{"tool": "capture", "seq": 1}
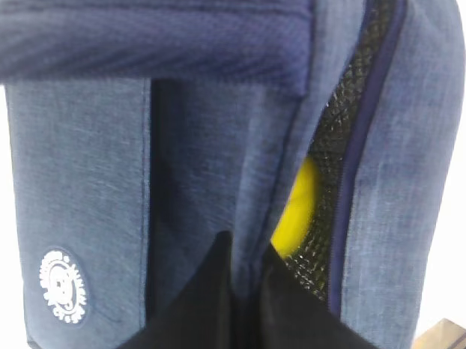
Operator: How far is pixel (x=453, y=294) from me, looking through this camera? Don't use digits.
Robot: fifty-six centimetres
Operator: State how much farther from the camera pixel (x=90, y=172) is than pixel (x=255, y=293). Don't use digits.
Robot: four centimetres
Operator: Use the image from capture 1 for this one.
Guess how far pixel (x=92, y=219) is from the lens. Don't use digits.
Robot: fifteen centimetres
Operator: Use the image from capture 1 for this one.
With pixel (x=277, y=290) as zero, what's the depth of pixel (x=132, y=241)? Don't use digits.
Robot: five centimetres
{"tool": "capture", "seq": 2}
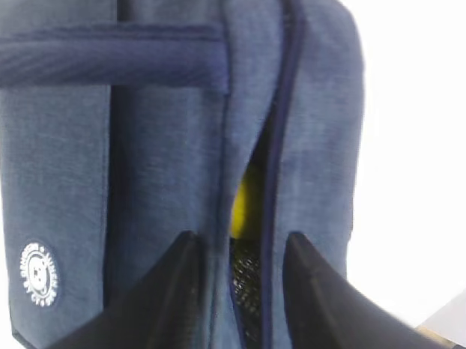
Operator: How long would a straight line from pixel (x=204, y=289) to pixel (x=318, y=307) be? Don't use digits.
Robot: five centimetres
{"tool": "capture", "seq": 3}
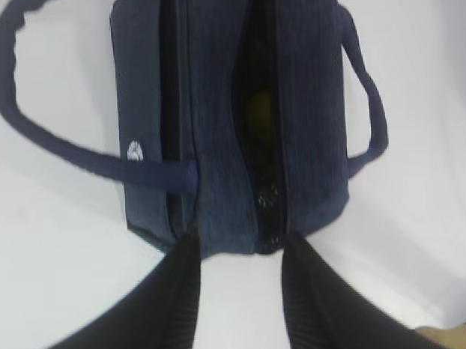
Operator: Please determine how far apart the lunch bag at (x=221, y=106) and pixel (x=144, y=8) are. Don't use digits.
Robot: nine centimetres
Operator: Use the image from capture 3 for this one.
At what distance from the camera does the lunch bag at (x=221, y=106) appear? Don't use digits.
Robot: twenty-two centimetres
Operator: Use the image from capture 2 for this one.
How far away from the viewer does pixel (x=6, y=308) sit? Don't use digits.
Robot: twenty-five centimetres
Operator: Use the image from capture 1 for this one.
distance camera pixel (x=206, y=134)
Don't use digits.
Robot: twelve centimetres
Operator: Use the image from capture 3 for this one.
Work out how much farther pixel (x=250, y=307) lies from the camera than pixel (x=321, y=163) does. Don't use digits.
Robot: eighteen centimetres
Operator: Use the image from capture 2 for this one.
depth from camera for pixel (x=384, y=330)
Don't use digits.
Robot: seven centimetres
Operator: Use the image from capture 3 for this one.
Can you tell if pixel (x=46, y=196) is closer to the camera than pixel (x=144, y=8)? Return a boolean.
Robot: false
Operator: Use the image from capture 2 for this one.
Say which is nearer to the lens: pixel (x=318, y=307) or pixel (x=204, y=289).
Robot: pixel (x=318, y=307)
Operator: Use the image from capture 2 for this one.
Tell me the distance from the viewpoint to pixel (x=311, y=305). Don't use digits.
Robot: eight centimetres
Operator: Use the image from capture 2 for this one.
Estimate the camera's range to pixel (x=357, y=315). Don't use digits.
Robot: seven centimetres
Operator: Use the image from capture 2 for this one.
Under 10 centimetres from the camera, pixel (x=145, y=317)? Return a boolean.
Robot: true
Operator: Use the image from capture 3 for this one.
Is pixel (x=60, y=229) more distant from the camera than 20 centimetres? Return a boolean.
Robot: true
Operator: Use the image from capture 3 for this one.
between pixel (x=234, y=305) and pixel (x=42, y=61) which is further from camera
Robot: pixel (x=234, y=305)
